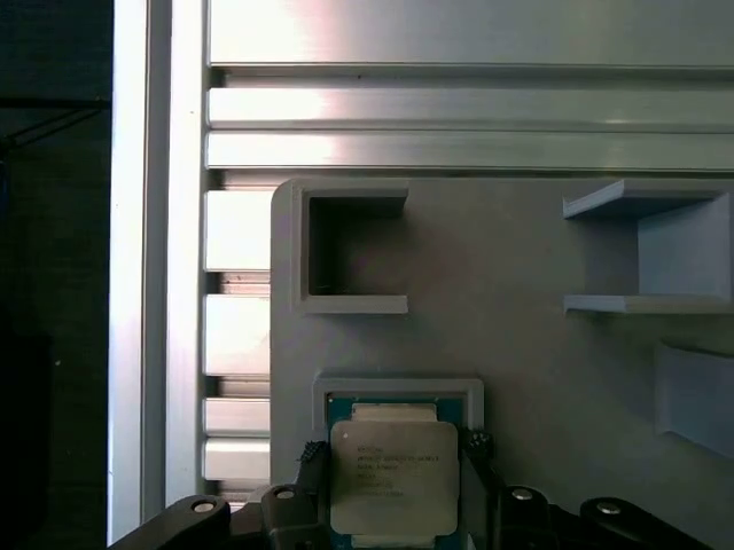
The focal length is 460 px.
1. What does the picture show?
A robot gripper is positioned around a computer processor sitting in a grey fixture on a ribbed metal surface.
2. From the camera's point of view, is the point at x=576, y=504 more than 400 mm away? Return a boolean.
false
3. Looking at this photo, what's the depth of the point at x=660, y=417? A rough figure will do. Tell me briefly.
Depth: 164 mm.
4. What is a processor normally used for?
It carries out a computer's instructions and calculations.
5. The point at x=52, y=252 vs the point at x=689, y=24, which is nearer the lens? Tell me briefly.
the point at x=689, y=24
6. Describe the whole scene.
A grey plate with several raised holders sits on a shiny, grooved metal surface. At the bottom, black gripper fingers are on either side of a processor with a silver metal lid and a teal circuit board edge. The area to the left of the metal surface is dark.
7. Estimate the camera's range to the cpu at x=392, y=474. A rough figure will do. Answer in a sentence.
It's roughly 151 mm from the lens.
